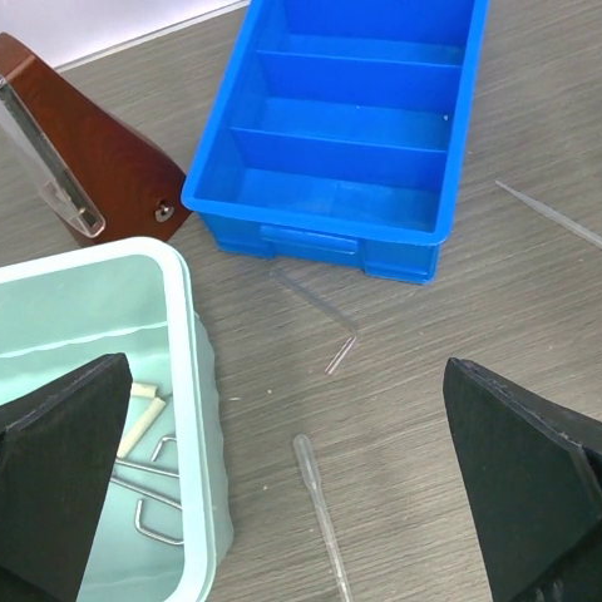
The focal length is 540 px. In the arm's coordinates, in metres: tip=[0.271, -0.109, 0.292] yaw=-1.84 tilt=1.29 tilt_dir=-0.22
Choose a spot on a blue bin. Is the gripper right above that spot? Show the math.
Blue bin: at (322, 182)
Where the gripper would land: (345, 475)
Error right in the picture ≈ -0.010 m
Error up in the picture ≈ 0.249 m
Picture right, in the arm's axes = (cos(yaw), sin(yaw)) = (cos(-1.84), sin(-1.84)) = (-0.266, -0.964)
Picture up, in the arm's axes = (-sin(yaw), cos(yaw)) = (0.964, -0.266)
Move = error right × picture right + error up × picture up = -0.010 × (-0.266, -0.964) + 0.249 × (0.964, -0.266) = (0.243, -0.057) m
Target = tip + move = (0.271, -0.109) + (0.243, -0.057) = (0.514, -0.166) m
Distance to move = √(0.243² + (-0.057)²) = 0.250 m
Lined up (within 0.02 m)? 0.250 ≥ 0.02, so no
